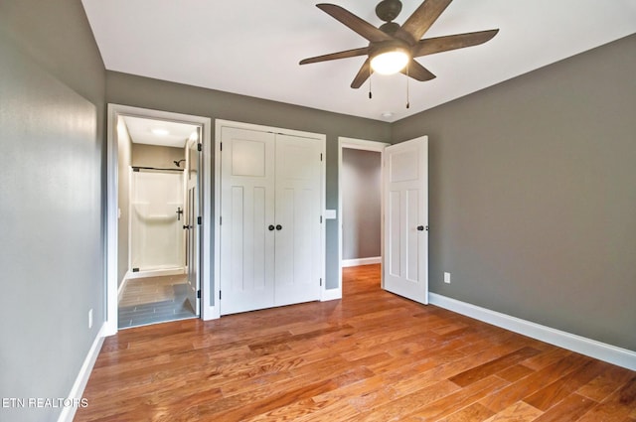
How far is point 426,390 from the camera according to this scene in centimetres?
190

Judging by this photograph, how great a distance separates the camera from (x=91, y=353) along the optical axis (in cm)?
216

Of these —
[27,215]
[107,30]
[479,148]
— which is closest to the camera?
[27,215]

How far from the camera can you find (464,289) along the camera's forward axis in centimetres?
334

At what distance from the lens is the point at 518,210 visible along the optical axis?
285 cm

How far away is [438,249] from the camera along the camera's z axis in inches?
144

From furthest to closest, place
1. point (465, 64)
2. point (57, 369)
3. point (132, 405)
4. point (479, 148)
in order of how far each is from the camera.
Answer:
point (479, 148)
point (465, 64)
point (132, 405)
point (57, 369)

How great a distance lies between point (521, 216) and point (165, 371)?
326 centimetres

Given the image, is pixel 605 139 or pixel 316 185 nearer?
pixel 605 139

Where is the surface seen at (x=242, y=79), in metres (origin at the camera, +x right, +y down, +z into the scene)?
(-0.74, -1.29, 2.94)

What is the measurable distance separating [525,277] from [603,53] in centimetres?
192

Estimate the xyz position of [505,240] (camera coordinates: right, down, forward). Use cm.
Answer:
(185, 29, 295)

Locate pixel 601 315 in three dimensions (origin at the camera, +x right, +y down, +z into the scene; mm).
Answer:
(2193, 807, 2312)

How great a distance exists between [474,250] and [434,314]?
32.5 inches

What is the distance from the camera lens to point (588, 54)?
2.37 meters

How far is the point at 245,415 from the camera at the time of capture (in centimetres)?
166

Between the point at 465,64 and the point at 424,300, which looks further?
the point at 424,300

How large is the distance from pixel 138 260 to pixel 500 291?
5503mm

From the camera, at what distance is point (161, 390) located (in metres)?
1.89

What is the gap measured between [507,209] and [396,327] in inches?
62.8

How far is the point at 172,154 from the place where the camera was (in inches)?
219

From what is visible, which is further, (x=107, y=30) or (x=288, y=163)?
(x=288, y=163)

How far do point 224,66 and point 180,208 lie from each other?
3.66 meters
